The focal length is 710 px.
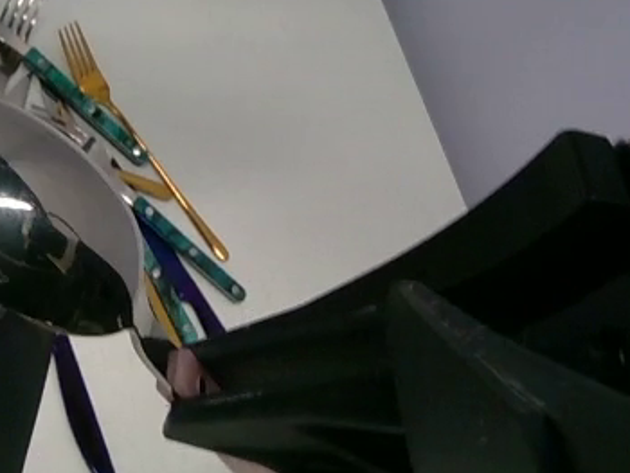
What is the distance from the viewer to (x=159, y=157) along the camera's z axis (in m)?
0.531

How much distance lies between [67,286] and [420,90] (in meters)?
0.762

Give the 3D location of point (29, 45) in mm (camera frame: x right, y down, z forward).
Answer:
(-201, -135, 475)

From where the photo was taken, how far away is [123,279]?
15.5 centimetres

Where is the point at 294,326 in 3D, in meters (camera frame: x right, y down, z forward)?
(-0.005, 0.022, 0.176)

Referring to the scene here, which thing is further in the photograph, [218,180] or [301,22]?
[301,22]

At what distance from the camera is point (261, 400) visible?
166 mm

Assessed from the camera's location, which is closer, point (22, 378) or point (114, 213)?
point (22, 378)

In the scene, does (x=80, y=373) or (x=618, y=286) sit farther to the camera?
(x=80, y=373)

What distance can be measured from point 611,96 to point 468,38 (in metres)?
0.167

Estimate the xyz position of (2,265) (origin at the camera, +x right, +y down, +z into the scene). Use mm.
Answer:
(-56, 5, 121)

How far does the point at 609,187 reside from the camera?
5.69 inches

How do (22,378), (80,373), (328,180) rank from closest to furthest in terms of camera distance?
(22,378), (80,373), (328,180)

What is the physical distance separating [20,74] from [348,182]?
0.318m

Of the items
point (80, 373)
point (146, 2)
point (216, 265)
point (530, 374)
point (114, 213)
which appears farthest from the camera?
point (146, 2)

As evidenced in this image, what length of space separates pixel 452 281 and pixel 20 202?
0.093 metres

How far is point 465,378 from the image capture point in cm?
10.0

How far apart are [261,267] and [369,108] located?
0.795ft

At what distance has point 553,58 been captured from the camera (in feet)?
2.461

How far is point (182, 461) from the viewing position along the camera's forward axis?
47.5cm

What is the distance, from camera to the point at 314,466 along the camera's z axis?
183 mm

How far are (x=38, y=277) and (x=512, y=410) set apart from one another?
0.088 m

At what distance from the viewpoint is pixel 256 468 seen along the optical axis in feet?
0.702
